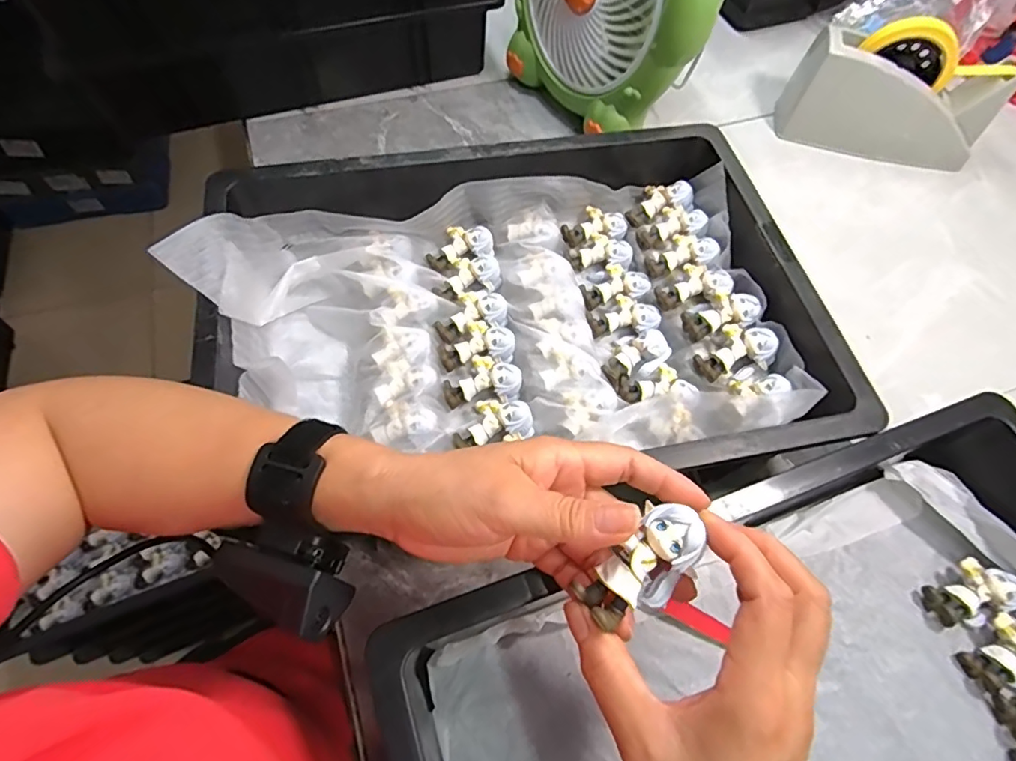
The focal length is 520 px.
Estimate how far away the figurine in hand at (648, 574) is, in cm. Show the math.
Edge pixels: (693, 510), (597, 623)
Real size ≈ 6.4 cm
Size in pixels = √((693 − 597)² + (623 − 510)²) = 148 px
Depth = focal length × real size ÷ size in pixels = 520 × 6.4 ÷ 148 = 22.5 cm
